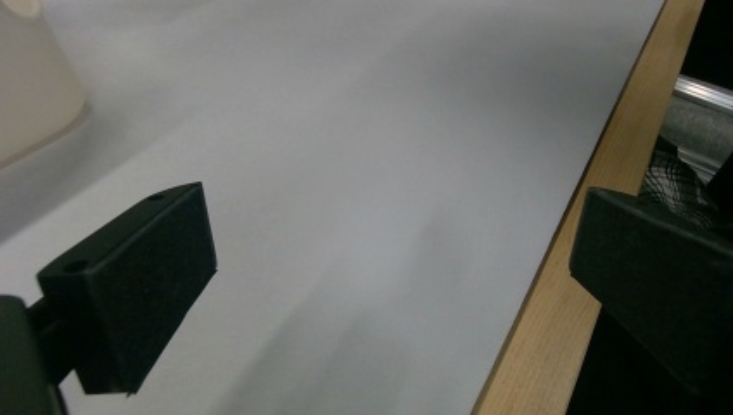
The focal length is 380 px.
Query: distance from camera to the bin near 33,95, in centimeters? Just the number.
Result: 15.8
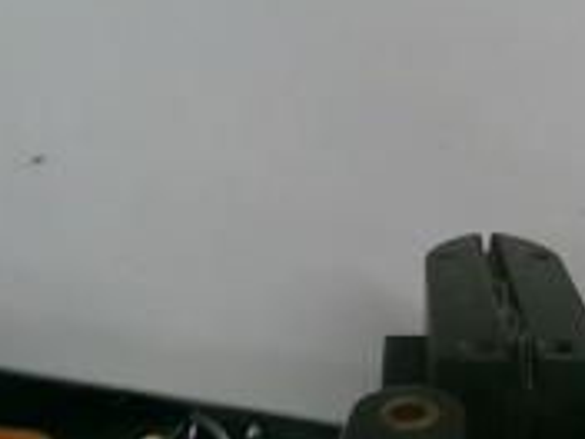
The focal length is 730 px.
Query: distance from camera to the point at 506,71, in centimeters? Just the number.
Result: 15.6
